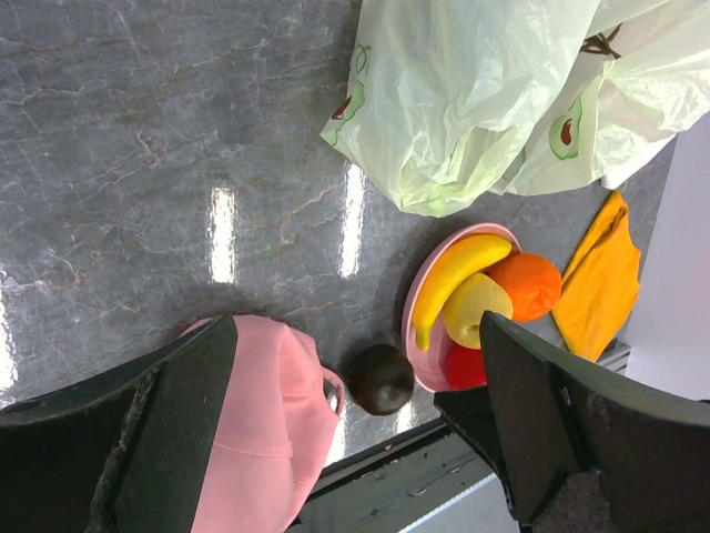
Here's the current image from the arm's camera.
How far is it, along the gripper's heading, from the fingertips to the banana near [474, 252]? roughly 21.7 centimetres
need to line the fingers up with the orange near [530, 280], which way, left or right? right
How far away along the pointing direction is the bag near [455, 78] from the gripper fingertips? roughly 19.4 centimetres
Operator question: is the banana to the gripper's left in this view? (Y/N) N
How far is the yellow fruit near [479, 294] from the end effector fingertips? roughly 31.0 centimetres
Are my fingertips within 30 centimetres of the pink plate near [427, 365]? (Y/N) N
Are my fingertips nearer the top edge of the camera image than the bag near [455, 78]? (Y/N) N
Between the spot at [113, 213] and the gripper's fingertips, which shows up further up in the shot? the spot at [113, 213]
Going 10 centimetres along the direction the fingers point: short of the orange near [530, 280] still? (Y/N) Y
